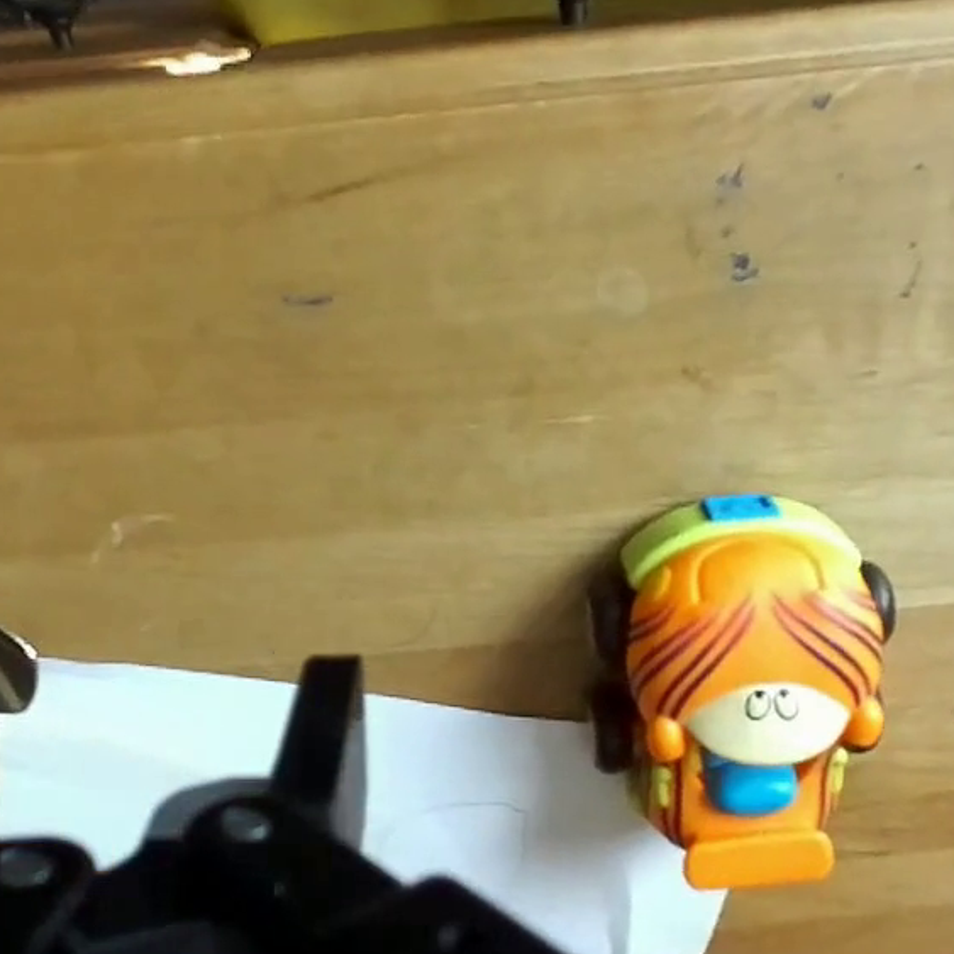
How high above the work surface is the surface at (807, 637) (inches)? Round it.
2 inches
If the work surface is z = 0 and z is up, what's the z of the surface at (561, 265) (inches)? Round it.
0 inches
